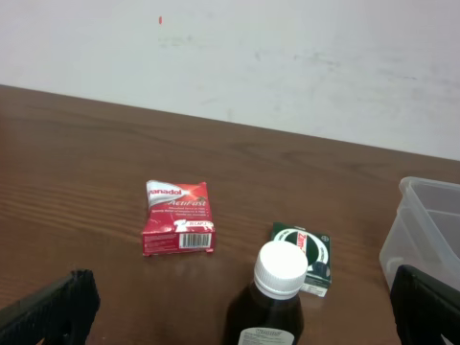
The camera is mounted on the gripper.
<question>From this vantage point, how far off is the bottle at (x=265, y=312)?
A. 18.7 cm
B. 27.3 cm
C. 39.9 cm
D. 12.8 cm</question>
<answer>A</answer>
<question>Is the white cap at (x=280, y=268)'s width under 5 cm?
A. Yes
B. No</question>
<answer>A</answer>
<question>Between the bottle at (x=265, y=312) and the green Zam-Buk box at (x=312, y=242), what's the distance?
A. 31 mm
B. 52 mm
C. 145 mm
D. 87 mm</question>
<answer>C</answer>
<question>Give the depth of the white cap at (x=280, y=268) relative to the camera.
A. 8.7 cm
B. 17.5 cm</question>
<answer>B</answer>
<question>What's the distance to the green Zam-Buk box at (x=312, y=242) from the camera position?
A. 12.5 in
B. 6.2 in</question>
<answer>A</answer>
